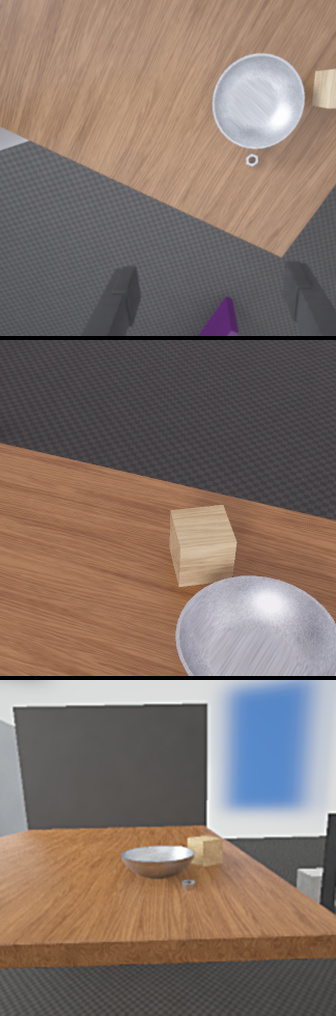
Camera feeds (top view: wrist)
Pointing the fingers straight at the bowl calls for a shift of 8.2 cm to the right and 6.1 cm up.
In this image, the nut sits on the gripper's right.
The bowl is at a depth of 39.1 cm.
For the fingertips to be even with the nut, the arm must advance 29.8 cm.
